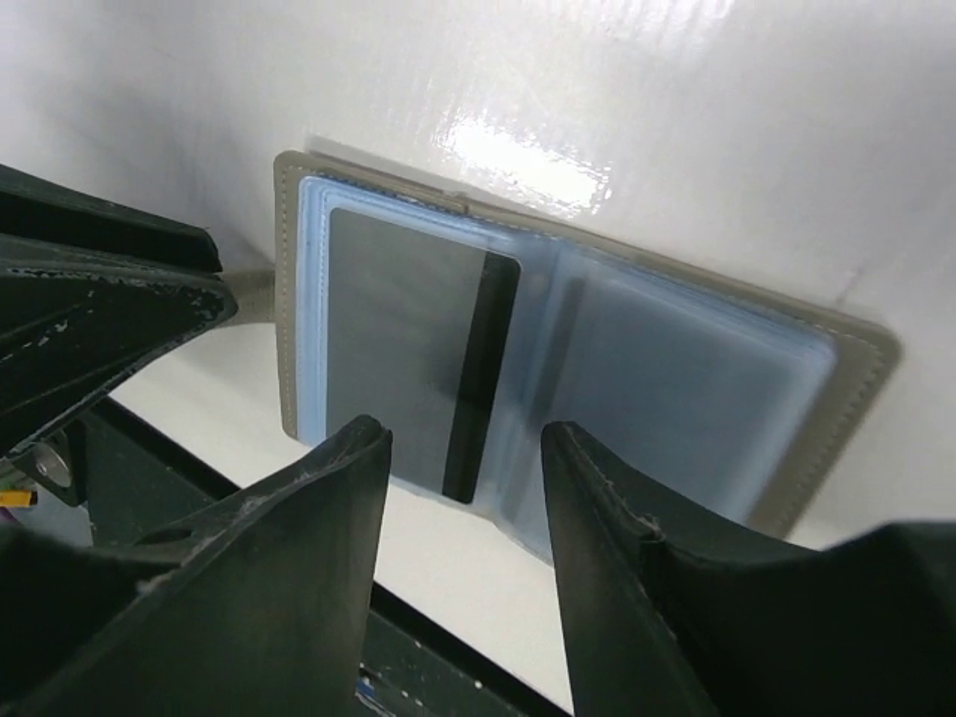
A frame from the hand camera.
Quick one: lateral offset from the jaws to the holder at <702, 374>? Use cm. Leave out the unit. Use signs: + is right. 5.4
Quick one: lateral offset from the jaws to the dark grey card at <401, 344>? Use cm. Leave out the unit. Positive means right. -1.8
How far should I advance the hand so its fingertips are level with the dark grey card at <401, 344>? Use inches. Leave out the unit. 1.1
